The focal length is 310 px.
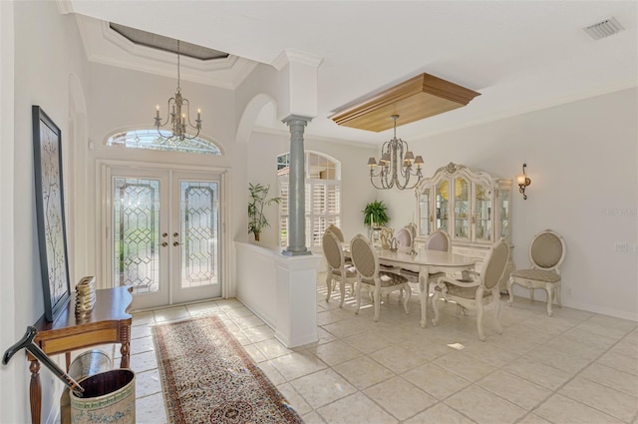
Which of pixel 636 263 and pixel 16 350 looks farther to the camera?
pixel 636 263

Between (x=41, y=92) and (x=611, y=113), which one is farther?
(x=611, y=113)

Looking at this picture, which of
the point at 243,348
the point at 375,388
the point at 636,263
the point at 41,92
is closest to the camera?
the point at 41,92

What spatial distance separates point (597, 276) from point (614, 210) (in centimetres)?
93

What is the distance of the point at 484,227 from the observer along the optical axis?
5102mm

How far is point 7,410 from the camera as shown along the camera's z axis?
1375 millimetres

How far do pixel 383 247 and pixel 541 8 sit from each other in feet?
10.8

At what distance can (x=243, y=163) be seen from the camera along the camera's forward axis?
4938mm

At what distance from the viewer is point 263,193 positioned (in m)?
5.95

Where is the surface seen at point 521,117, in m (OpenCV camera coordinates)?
(3.23, -1.51, 4.89)

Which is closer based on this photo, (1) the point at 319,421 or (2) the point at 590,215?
(1) the point at 319,421

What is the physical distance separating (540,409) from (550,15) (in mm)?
2987

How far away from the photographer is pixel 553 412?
213cm

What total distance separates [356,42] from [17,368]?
3.27 meters

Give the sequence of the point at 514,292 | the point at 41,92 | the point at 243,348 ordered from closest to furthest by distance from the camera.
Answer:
the point at 41,92 < the point at 243,348 < the point at 514,292

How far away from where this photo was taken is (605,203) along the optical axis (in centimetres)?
411

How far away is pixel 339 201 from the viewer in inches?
277

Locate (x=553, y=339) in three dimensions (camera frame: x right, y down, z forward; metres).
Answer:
(2.54, 1.38, 3.31)

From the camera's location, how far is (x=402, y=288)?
4.25 metres

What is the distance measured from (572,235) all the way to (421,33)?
3740 mm

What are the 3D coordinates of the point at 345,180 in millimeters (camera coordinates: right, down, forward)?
(614, -742, 7133)

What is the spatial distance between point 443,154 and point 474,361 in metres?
4.27

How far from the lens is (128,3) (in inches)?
91.1
